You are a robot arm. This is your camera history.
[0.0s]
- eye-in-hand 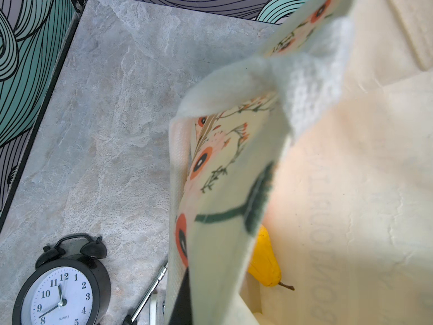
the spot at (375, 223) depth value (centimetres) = 23.9
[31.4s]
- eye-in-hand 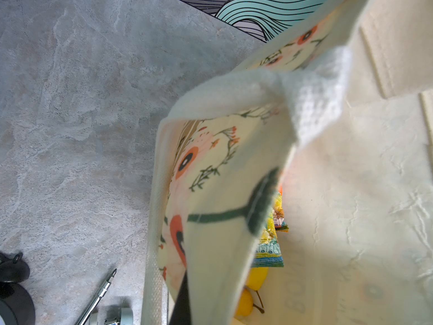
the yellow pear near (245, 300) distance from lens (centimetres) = 27.4
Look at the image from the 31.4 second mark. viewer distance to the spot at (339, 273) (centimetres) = 26.0
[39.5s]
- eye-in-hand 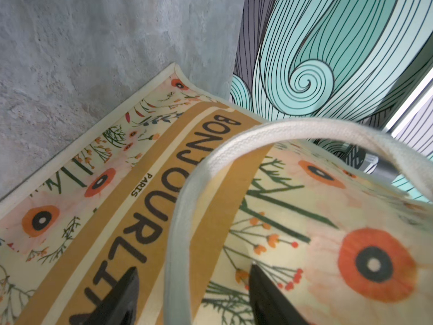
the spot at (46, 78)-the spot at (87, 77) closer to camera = spot at (46, 78)
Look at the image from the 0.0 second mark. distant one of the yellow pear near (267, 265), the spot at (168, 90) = spot at (168, 90)
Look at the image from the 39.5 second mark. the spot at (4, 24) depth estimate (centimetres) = 10.6
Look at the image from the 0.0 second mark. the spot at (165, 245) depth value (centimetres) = 29.3
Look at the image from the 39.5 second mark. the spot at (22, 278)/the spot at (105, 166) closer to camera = spot at (22, 278)
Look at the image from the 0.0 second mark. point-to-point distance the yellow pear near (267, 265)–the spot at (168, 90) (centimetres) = 33.7
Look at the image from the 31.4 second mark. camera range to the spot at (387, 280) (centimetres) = 24.1
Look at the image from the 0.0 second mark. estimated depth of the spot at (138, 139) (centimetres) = 33.8
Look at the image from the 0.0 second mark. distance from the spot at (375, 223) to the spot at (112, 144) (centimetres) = 39.5
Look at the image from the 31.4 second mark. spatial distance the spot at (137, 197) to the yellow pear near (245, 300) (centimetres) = 21.5
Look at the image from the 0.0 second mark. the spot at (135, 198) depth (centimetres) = 30.5
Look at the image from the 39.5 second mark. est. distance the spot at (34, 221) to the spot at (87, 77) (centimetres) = 13.1
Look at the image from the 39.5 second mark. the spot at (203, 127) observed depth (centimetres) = 18.3
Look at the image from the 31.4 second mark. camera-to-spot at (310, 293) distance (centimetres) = 26.4
